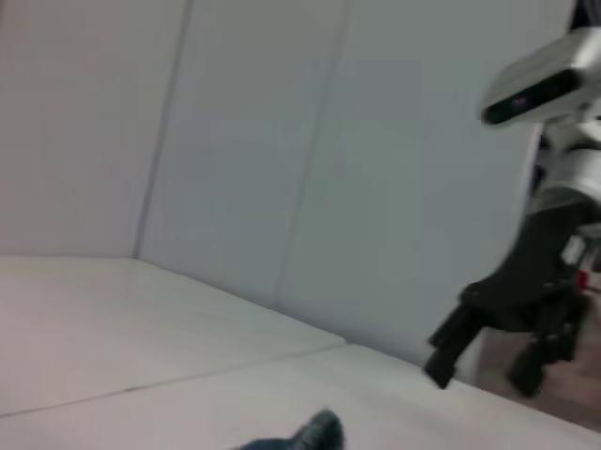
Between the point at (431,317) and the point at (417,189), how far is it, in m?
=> 0.211
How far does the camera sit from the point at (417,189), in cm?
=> 95.2
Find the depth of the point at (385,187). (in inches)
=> 38.7
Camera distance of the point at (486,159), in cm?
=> 89.4
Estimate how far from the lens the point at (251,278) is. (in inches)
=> 44.6
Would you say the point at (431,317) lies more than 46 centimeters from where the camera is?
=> yes
